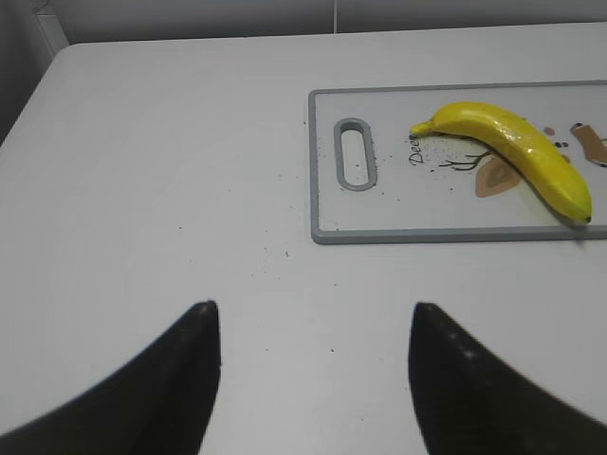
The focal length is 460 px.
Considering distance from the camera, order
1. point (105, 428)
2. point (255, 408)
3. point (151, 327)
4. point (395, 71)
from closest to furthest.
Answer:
1. point (105, 428)
2. point (255, 408)
3. point (151, 327)
4. point (395, 71)

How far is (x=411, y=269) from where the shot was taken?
1.315 ft

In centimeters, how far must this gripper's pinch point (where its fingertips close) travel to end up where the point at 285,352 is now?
24.7

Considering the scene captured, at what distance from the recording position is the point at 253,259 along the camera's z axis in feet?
1.35

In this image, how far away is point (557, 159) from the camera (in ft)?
1.41

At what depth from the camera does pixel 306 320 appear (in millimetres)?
372

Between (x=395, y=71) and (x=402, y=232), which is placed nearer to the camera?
(x=402, y=232)

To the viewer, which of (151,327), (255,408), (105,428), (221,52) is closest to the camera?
(105,428)

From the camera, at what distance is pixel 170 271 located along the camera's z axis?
40.7 centimetres

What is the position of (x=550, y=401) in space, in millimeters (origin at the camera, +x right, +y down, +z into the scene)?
(40, 31, 76)

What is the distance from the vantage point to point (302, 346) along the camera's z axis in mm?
357

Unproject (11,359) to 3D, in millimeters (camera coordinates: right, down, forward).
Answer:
(-225, 112, 359)

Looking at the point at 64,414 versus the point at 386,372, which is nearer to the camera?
the point at 64,414

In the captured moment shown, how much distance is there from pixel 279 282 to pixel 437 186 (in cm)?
18.3

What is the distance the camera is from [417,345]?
117 millimetres

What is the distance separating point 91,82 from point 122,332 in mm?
371

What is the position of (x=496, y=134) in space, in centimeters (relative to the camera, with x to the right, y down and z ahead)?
(18.9, -7.8, 46.5)

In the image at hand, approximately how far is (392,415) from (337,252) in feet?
0.47

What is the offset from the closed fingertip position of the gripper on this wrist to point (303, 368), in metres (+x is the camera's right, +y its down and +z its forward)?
(-0.004, 0.083, 0.226)

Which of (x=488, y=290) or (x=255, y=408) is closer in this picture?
(x=255, y=408)

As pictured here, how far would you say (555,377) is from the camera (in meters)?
0.34

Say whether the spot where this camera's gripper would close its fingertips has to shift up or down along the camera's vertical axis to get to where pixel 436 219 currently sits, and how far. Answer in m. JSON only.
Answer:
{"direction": "up", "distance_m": 0.027}

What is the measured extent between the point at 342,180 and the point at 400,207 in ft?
0.21

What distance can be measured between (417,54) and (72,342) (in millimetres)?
515

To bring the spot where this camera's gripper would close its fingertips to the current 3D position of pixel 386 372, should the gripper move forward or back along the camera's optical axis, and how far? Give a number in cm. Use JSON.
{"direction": "forward", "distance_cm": 22.2}

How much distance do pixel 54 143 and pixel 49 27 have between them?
0.25m

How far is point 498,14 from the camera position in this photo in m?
0.67
